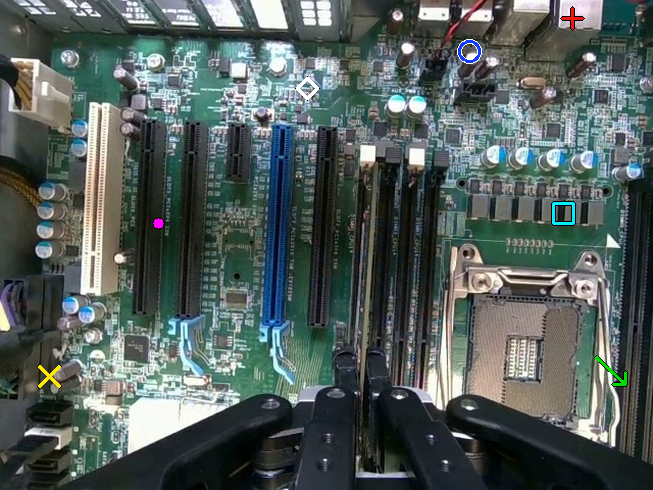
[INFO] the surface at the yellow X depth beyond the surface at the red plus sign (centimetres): 3.3
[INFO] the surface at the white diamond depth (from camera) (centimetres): 18.8
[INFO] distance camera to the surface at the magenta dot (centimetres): 18.9
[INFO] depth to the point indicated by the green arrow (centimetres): 18.3
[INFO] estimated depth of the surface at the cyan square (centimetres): 17.9
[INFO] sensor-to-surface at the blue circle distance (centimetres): 18.5
